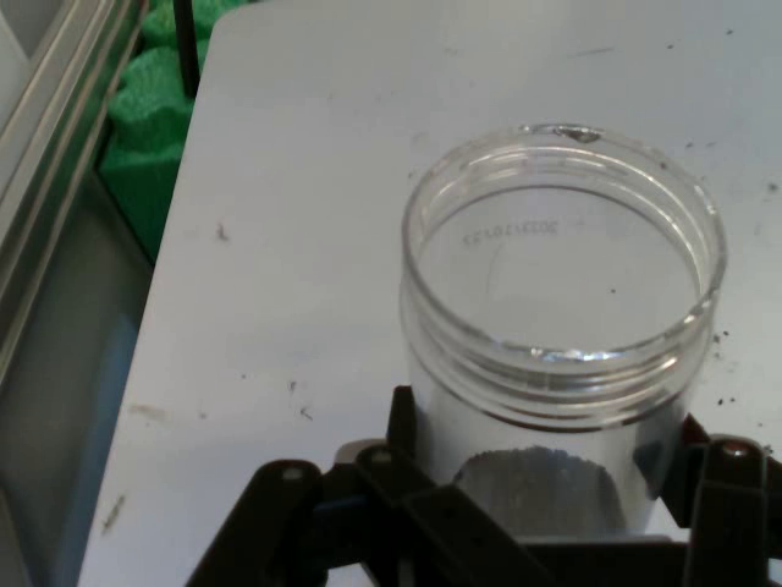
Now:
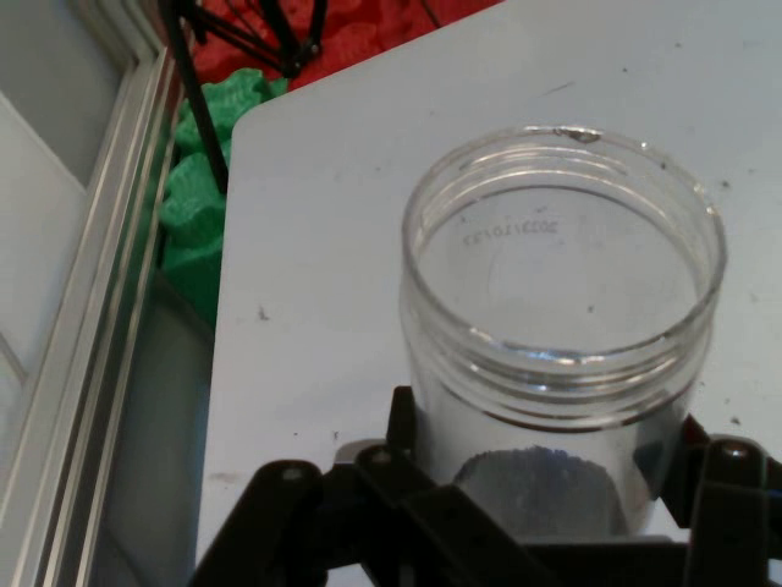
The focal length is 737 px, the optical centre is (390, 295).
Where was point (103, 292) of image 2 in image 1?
[30, 176]
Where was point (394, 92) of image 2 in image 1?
[407, 21]
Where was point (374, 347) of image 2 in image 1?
[351, 294]
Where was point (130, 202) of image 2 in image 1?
[78, 83]
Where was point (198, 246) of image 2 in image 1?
[148, 150]
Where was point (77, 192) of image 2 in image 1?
[18, 60]
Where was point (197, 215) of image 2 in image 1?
[153, 115]
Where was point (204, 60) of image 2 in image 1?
out of view
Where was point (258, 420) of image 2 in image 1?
[199, 352]
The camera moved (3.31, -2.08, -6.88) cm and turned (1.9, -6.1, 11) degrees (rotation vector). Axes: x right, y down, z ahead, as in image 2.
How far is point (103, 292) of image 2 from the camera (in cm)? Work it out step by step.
Match in image 1: (30, 176)
Lens distortion: small
Without the rotation = (30, 176) rotated by (-1.9, 6.1, -11) degrees = (111, 266)
Shift in y = 266 - 292 = -26 px
Pixels from centre = 266 - 295 = -29 px
Depth = (focal length · move down - pixels from centre · move ahead) / shift = (737 · (-2.08) - (-29) · (-6.88)) / (-26) = (-1532.96 - 199.52) / (-26) = -1732.48 / (-26) = 66.6 cm
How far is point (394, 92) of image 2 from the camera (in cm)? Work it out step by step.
Match in image 1: (407, 21)
Lens distortion: small
Without the rotation = (407, 21) rotated by (-1.9, 6.1, -11) degrees = (435, 42)
Shift in y = 42 - 92 = -50 px
Pixels from centre = 42 - 295 = -253 px
Depth = (focal length · move down - pixels from centre · move ahead) / shift = (737 · (-2.08) - (-253) · (-6.88)) / (-50) = (-1532.96 - 1740.64) / (-50) = -3273.6 / (-50) = 65.5 cm
